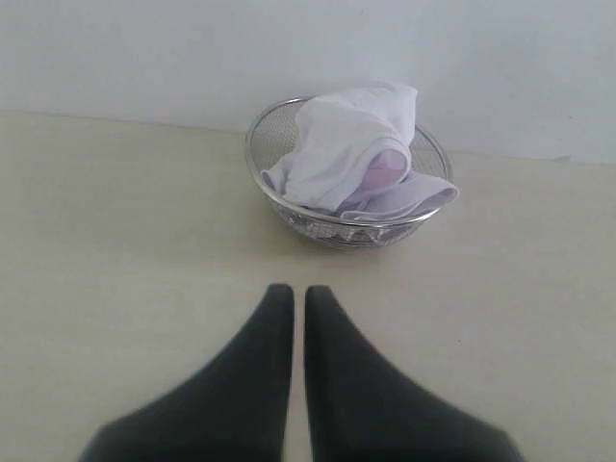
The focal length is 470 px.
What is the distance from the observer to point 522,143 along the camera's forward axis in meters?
0.658

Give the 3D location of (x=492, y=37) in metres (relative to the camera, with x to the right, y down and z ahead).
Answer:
(0.228, -0.212, 0.586)

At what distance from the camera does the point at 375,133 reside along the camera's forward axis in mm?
398

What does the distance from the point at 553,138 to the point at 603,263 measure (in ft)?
0.804

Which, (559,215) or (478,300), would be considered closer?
(478,300)

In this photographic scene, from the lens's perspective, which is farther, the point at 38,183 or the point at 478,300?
the point at 38,183

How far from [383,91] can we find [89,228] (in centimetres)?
35.3

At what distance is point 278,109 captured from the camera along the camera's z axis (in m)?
0.614

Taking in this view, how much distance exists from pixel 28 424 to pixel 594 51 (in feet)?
2.236

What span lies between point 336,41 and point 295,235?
0.911ft

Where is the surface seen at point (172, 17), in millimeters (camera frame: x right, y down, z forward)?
(-166, -240, 597)

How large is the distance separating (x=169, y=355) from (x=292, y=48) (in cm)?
42.0

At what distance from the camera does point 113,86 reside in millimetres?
649

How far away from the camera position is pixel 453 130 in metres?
0.653

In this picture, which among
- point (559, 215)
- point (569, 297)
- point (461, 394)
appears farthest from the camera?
point (559, 215)

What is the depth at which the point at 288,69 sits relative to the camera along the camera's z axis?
622 mm

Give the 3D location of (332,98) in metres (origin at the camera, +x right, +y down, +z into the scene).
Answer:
(0.029, -0.120, 0.514)

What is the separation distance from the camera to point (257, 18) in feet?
1.940

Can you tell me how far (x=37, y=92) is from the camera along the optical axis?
2.168ft

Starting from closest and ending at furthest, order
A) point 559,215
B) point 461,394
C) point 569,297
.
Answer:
point 461,394
point 569,297
point 559,215

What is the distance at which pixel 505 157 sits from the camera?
663mm

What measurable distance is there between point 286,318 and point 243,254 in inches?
13.43
